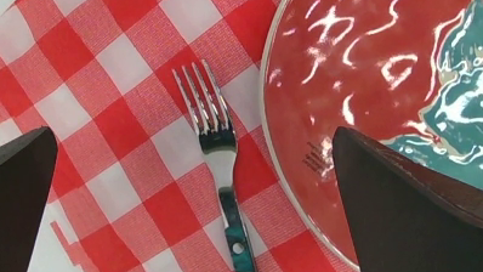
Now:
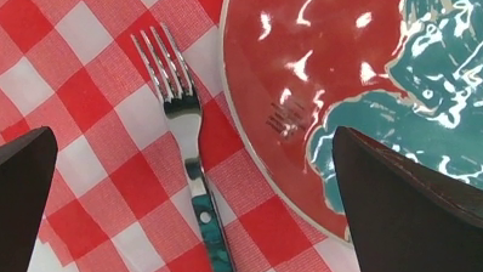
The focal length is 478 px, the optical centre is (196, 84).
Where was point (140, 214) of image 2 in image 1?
[172, 241]
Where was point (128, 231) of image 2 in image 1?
[159, 257]
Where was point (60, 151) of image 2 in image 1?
[95, 176]
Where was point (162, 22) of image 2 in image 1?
[201, 58]
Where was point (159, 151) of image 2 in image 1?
[193, 181]
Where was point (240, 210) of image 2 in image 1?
[272, 243]
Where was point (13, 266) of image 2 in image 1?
on the gripper
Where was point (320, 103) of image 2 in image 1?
hidden
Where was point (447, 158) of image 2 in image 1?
hidden
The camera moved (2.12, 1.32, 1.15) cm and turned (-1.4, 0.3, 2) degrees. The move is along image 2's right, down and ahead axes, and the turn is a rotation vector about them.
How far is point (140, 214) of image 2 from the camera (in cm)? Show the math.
Same point in image 1: (172, 241)
Lens distortion: small
Corrected for the turn = (172, 241) rotated by (1.4, -0.3, -2) degrees = (175, 229)
Parallax in x = 175 − 140 = 35 px
Pixels from centre = 175 − 196 = -21 px
Depth = (focal length × move right − pixels from centre × move ahead) ÷ parallax = (478 × 2.12 − (-21) × 1.15) ÷ 35 = (1013.36 − (-24.15)) ÷ 35 = 1037.51 ÷ 35 = 29.6 cm
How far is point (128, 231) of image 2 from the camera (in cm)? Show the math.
Same point in image 1: (159, 257)
Lens distortion: small
Corrected for the turn = (159, 257) rotated by (1.4, -0.3, -2) degrees = (163, 245)
Parallax in x = 163 − 128 = 35 px
Pixels from centre = 163 − 196 = -33 px
Depth = (focal length × move right − pixels from centre × move ahead) ÷ parallax = (478 × 2.12 − (-33) × 1.15) ÷ 35 = (1013.36 − (-37.95)) ÷ 35 = 1051.31 ÷ 35 = 30.0 cm
